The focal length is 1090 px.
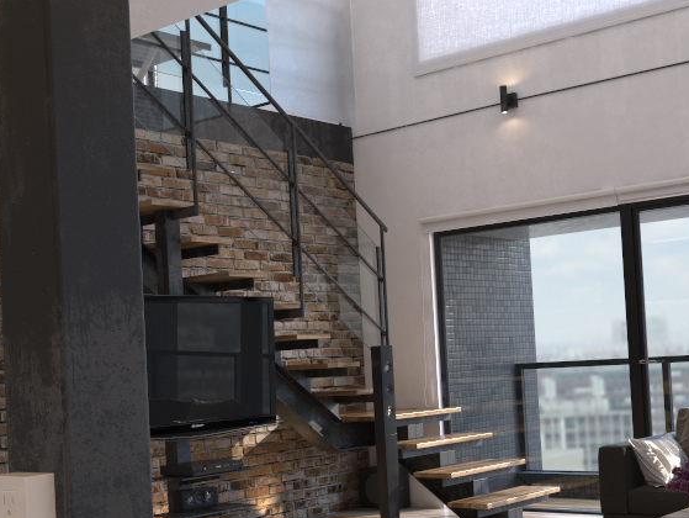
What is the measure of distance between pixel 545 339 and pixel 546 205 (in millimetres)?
926

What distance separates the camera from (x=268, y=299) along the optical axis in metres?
6.42

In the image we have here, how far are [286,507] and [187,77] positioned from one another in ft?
10.5

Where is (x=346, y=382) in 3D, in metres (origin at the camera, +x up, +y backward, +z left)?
(-0.95, -8.31, -0.02)

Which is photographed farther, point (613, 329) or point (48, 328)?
point (613, 329)

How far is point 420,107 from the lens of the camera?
8.22 meters

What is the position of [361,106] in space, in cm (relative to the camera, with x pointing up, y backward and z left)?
(118, -861, -14)

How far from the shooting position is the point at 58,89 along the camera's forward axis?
3.51ft

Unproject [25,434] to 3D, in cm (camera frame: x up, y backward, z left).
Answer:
(-17, -107, 31)

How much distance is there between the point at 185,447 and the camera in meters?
6.05

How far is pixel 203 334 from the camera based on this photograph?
19.8 ft

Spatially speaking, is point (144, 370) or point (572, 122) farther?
point (572, 122)

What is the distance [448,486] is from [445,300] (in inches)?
56.7

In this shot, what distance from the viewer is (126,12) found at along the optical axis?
3.74 feet

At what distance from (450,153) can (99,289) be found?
23.2ft

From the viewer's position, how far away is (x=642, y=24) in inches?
278

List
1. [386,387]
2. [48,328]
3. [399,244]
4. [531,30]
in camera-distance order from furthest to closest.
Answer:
[399,244] > [531,30] > [386,387] > [48,328]

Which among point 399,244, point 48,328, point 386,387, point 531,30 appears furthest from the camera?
point 399,244

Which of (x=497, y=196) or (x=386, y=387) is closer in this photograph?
(x=386, y=387)

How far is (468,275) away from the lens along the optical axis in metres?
7.95

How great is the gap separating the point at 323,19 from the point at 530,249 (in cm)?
243

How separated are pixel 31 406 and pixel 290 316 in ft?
18.3

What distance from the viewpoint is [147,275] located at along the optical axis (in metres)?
6.42
